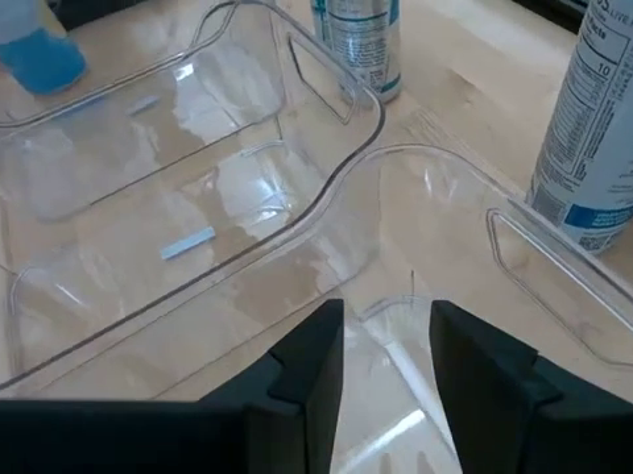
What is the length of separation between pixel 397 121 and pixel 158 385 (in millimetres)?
251

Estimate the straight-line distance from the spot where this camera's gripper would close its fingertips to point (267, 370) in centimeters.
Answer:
4.8

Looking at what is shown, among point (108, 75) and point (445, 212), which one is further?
point (108, 75)

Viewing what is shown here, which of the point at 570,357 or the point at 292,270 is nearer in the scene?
the point at 570,357

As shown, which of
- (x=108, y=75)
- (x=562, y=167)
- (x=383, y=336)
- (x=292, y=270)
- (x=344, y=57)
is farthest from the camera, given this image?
(x=108, y=75)

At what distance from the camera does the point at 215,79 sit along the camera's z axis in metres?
0.414

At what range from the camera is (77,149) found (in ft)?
1.274

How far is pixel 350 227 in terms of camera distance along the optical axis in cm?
28.7

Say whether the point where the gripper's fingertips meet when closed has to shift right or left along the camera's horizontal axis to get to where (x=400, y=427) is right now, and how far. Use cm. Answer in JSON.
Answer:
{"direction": "right", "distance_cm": 2.3}

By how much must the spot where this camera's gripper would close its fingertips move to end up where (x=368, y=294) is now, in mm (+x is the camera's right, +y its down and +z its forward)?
(12, 16, 149)

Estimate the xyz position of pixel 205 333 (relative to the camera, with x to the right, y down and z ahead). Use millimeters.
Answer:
(-66, 58, 262)

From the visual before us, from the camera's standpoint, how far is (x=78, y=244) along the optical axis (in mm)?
323

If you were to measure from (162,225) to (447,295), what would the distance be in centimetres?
20.6

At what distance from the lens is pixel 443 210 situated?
28.1 centimetres

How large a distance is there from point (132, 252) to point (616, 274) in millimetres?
313

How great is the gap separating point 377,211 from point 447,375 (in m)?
0.208

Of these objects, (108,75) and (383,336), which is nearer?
(383,336)

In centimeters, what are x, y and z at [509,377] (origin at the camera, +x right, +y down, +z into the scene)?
(3.0, 2.2, 6.3)

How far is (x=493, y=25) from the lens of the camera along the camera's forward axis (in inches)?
15.29

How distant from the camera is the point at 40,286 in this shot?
30.7 cm

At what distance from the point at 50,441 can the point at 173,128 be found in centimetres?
37.6

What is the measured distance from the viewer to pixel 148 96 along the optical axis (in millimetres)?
416

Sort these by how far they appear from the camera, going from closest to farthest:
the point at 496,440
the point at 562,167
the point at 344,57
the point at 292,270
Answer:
1. the point at 496,440
2. the point at 562,167
3. the point at 292,270
4. the point at 344,57

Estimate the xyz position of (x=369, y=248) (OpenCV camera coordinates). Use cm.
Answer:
(3.5, 0.7, 27.5)

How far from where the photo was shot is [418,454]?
0.203m

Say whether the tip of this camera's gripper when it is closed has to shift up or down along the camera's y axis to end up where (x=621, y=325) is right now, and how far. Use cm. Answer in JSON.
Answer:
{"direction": "down", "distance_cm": 2.9}

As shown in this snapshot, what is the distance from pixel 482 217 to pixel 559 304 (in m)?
0.072
